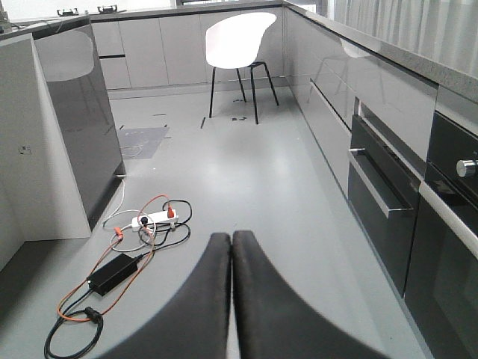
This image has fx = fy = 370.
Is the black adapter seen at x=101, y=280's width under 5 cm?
no
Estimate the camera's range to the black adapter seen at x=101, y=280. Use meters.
approx. 1.375 m
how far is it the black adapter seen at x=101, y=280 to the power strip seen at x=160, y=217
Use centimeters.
approx. 45.0 cm
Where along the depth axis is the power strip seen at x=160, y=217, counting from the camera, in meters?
approx. 1.765 m
